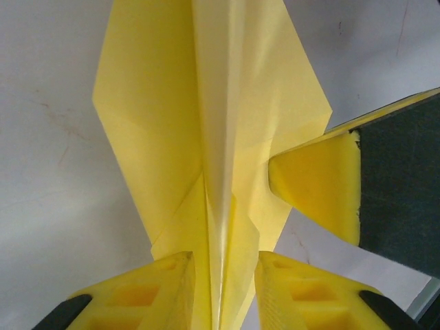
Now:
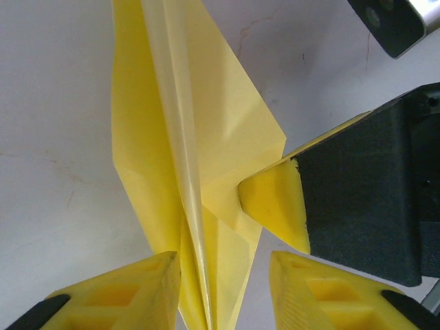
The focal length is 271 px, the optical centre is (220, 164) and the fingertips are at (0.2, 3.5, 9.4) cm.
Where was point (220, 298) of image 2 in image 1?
[229, 290]
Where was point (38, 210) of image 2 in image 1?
[21, 165]
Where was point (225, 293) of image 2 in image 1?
[235, 286]
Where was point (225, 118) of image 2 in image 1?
[261, 80]
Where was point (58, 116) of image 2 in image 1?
[55, 47]
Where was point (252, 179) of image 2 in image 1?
[291, 153]
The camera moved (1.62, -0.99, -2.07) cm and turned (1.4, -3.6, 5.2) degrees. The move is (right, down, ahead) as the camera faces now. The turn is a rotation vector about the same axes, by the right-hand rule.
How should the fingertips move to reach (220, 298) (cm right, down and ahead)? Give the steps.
In image 1: (229, 290)
Lens distortion: small
Corrected for the turn = (229, 290) rotated by (-1.4, 3.6, -5.2) degrees = (258, 297)
Disparity in x = 258 - 220 = 38 px
Pixels from centre = 258 - 220 = 38 px
Depth = (focal length * move right - pixels from centre * move ahead) / disparity = (271 * 1.62 - 38 * (-2.07)) / 38 = (439.02 - (-78.66)) / 38 = 517.68 / 38 = 13.6 cm
Right of the camera = (x - centre x) * depth / focal length = (220 - 220) * 13.6 / 271 = 0.0 cm
Down from the camera = (y - centre y) * depth / focal length = (298 - 164) * 13.6 / 271 = 6.7 cm
From the fingertips = (right, down, depth) - fingertips = (0.0, 6.7, 13.6) - (0.2, 3.5, 9.4) = (-0.2, 3.2, 4.2) cm
Would the fingertips close on that exact spot? no
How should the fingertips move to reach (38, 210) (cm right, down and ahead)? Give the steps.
In image 1: (21, 165)
Lens distortion: small
Corrected for the turn = (21, 165) rotated by (-1.4, 3.6, -5.2) degrees = (47, 188)
Disparity in y = 188 - 210 = -22 px
Pixels from centre = 188 - 164 = 24 px
Depth = (focal length * move down - pixels from centre * move ahead) / disparity = (271 * (-0.99) - 24 * (-2.07)) / (-22) = (-268.29 - (-49.68)) / (-22) = -218.61 / (-22) = 9.9 cm
Right of the camera = (x - centre x) * depth / focal length = (38 - 220) * 9.9 / 271 = -6.6 cm
Down from the camera = (y - centre y) * depth / focal length = (210 - 164) * 9.9 / 271 = 1.7 cm
From the fingertips = (right, down, depth) - fingertips = (-6.6, 1.7, 9.9) - (0.2, 3.5, 9.4) = (-6.8, -1.8, 0.5) cm
Would the fingertips close on that exact spot? no
